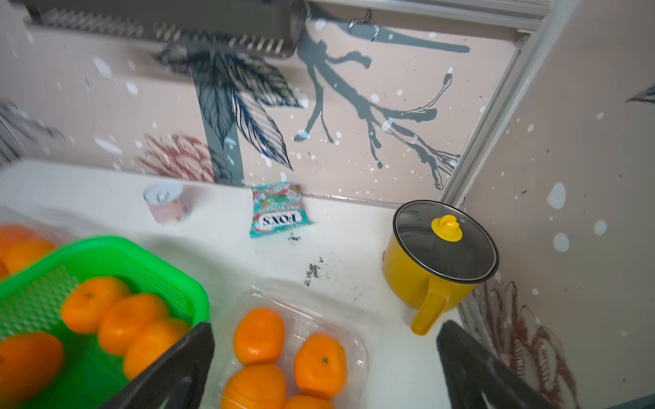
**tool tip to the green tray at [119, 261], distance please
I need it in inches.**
Around 16.6 in

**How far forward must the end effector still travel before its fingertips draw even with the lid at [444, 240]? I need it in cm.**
Around 24.7 cm

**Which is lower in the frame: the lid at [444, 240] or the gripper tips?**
The gripper tips

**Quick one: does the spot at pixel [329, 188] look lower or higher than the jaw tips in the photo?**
Higher

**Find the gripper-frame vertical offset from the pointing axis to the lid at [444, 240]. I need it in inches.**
5.2 in down

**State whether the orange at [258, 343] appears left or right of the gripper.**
Left

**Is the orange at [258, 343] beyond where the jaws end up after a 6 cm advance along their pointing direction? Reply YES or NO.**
YES

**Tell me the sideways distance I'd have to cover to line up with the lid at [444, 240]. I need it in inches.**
7.5 in to the right

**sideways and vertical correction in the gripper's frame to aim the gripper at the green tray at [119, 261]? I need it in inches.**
12.9 in to the left, then 6.0 in down

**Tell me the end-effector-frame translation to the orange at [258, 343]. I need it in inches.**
3.7 in to the left, then 8.3 in down, then 5.3 in forward

